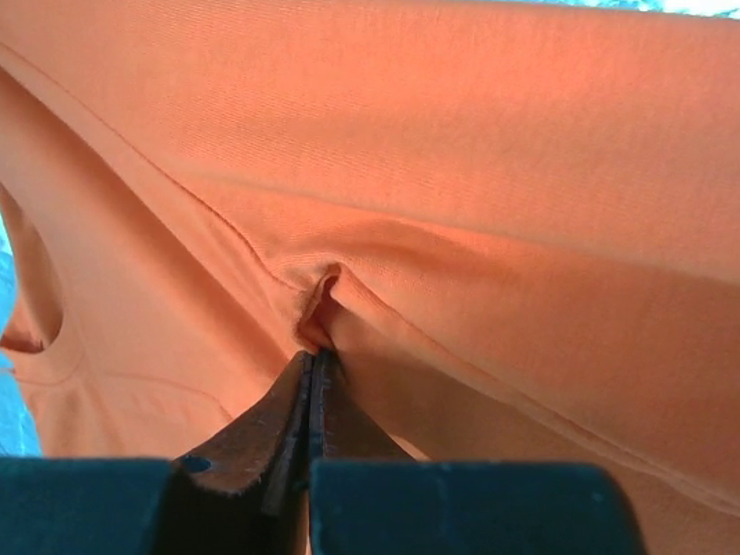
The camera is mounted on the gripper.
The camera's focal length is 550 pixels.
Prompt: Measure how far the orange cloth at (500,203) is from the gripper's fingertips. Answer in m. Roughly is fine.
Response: 0.07 metres

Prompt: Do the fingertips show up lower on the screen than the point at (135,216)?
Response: yes

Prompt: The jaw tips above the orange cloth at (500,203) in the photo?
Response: no

